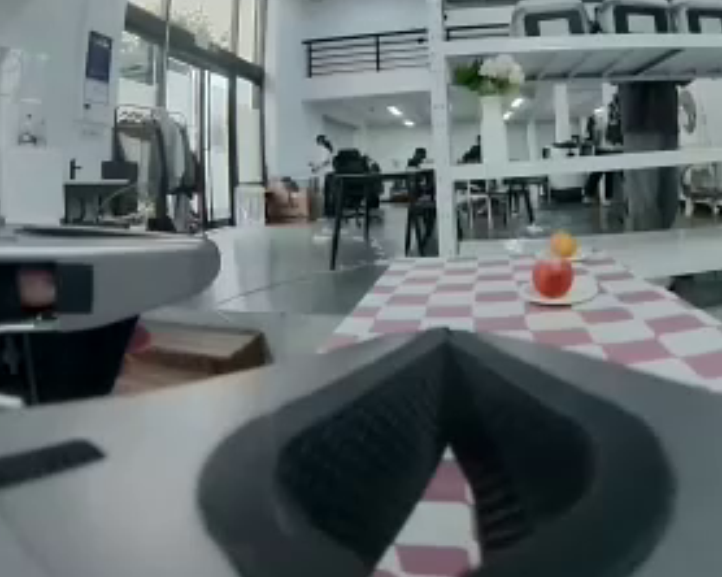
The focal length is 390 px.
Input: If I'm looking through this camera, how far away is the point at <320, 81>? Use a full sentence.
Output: The camera depth at the point at <320, 81> is 6.07m.
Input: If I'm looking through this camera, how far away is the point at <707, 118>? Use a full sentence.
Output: The camera depth at the point at <707, 118> is 3.12m.
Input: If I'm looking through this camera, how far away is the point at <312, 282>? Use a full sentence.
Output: The camera depth at the point at <312, 282> is 2.96m.
